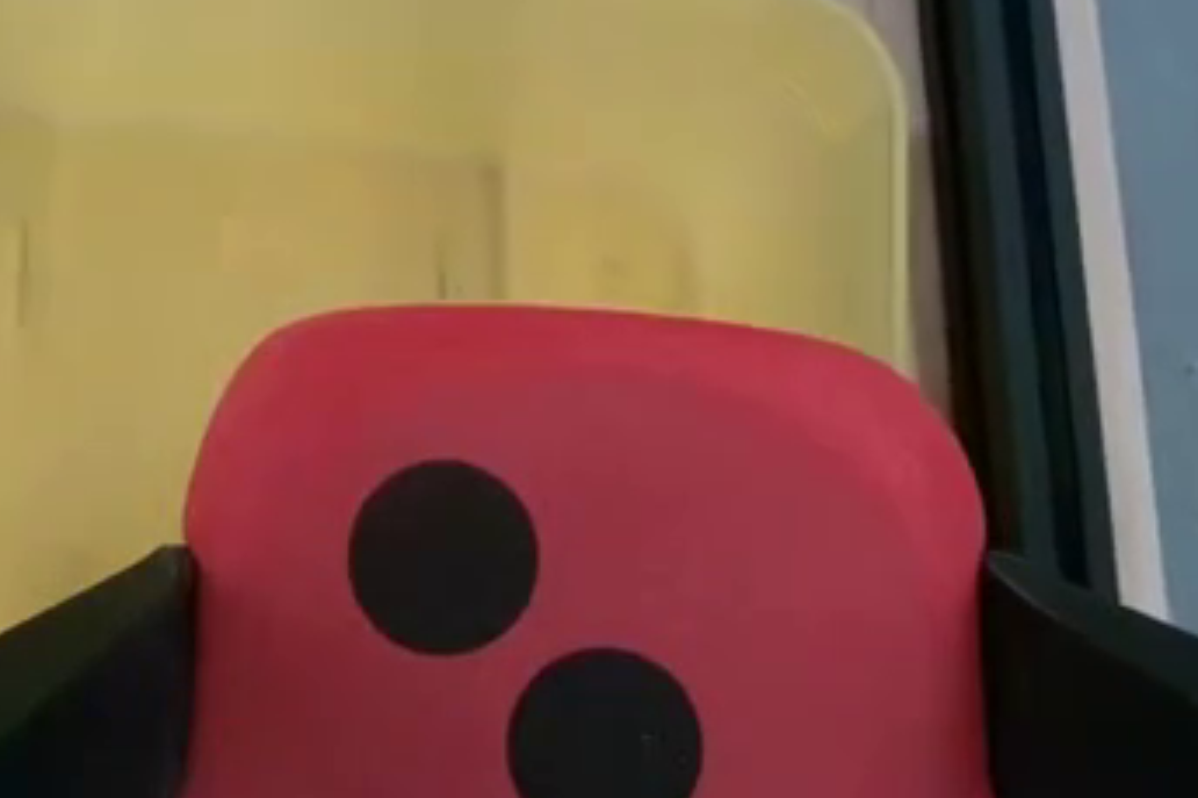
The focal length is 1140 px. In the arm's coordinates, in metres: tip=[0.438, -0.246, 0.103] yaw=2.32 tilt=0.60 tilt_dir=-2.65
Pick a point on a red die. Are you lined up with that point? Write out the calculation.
Red die: pixel (586, 796)
Spot straight below the gripper: (588, 593)
Gap right in the image ≈ -0.002 m
Gap up in the image ≈ -0.018 m
Image right, in the arm's axes = (cos(yaw), sin(yaw)) = (cos(2.32), sin(2.32)) = (-0.681, 0.732)
Image up, in the arm's axes = (-sin(yaw), cos(yaw)) = (-0.732, -0.681)
Move = gap right * image right + gap up * image up = -0.002 * (-0.681, 0.732) + (-0.018) * (-0.732, -0.681) = (0.015, 0.011) m
Target = tip + move = (0.438, -0.246) + (0.015, 0.011) = (0.453, -0.235) m
Distance to move = sqrt(0.015^2 + 0.011^2) = 0.019 m
Lined up (within 0.02 m)? 0.019 < 0.02, so yes
